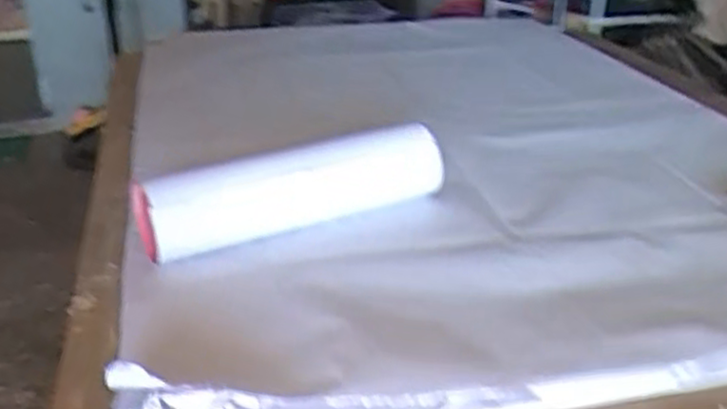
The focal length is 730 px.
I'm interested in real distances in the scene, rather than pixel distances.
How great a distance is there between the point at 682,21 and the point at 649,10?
0.17 metres

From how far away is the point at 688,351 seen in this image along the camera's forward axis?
0.54m

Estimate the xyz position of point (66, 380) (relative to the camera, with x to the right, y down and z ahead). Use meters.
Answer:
(-0.217, 0.129, 0.533)

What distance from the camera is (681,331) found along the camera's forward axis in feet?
1.83

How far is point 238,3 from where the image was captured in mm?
2605

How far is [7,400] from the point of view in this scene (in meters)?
1.56

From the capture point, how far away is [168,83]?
1.13m

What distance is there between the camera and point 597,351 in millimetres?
535

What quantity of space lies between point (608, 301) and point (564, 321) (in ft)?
0.17

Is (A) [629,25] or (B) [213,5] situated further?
(B) [213,5]

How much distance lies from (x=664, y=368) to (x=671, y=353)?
0.01m

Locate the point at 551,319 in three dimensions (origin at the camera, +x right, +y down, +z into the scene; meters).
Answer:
(0.149, 0.091, 0.583)

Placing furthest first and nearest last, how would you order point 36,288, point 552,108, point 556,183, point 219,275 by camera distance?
point 36,288
point 552,108
point 556,183
point 219,275

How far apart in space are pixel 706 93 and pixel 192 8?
6.772 feet

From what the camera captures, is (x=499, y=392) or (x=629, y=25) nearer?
(x=499, y=392)

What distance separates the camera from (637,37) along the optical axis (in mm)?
2321

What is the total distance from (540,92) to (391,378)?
71.6 cm

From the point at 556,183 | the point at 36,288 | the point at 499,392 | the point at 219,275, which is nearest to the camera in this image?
the point at 499,392

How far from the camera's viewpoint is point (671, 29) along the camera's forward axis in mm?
2306

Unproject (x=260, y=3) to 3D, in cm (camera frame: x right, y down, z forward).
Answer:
(-37.3, -73.0, 265.6)

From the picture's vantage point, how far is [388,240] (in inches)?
27.16

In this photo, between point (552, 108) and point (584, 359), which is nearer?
point (584, 359)

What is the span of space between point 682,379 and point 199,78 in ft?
2.73
